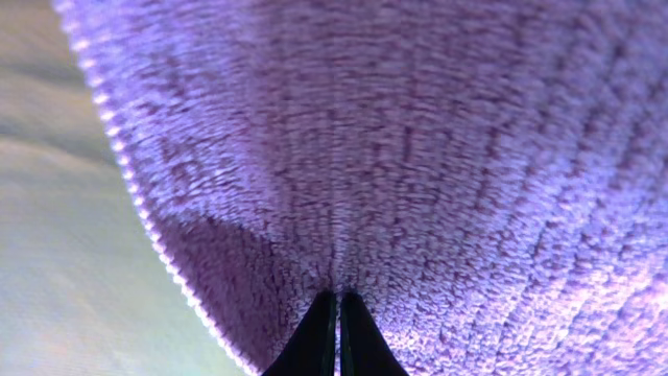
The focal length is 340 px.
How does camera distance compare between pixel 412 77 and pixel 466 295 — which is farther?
pixel 466 295

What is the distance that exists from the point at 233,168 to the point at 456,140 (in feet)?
0.179

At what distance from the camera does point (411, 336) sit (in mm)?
102

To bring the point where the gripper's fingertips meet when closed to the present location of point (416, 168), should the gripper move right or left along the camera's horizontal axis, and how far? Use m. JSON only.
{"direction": "right", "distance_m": 0.020}

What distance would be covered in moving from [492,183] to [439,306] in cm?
4.0

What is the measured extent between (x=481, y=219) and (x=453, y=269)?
0.055ft

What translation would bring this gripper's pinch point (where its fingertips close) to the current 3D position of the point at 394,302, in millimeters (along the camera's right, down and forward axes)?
(17, -1, 3)

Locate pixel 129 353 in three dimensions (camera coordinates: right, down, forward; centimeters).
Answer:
(-8.4, 6.7, 13.6)

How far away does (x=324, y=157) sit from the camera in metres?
0.084

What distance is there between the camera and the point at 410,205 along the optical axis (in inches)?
3.47

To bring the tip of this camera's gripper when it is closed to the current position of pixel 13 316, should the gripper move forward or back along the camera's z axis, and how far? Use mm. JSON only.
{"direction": "forward", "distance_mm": 42}

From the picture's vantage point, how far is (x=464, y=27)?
0.065 m

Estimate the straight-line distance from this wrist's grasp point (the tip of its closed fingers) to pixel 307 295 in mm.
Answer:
8

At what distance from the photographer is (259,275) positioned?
0.095 meters

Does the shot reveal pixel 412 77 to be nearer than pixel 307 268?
Yes

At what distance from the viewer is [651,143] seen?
0.072 metres

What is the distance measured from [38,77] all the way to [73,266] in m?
0.065

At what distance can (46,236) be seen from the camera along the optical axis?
10.5 centimetres

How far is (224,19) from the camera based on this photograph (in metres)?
0.068

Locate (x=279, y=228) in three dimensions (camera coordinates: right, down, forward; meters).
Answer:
(-0.015, 0.011, 0.090)

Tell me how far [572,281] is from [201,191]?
103 mm

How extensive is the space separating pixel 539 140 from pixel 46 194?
13.1cm

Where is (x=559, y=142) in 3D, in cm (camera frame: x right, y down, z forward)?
(5.1, -1.0, 7.7)

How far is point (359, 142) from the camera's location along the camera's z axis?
0.267 ft
